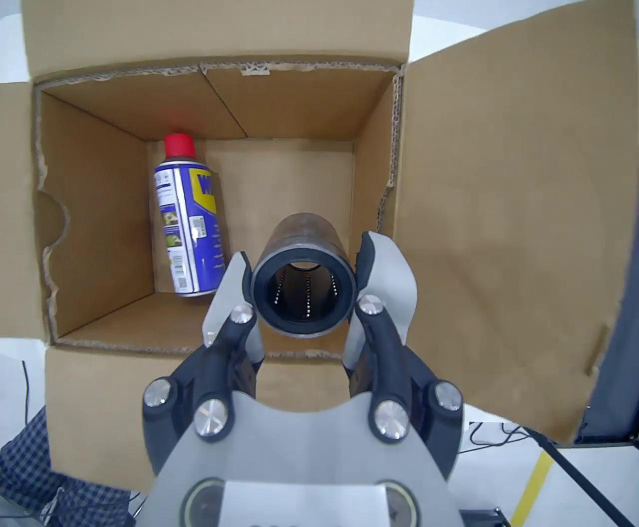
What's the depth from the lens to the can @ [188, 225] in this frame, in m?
0.272 m

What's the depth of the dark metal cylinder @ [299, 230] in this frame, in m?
0.121 m

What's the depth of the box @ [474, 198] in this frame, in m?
0.139 m

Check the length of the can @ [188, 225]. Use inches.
7.8 in

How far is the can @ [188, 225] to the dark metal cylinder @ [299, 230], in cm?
20.3 cm

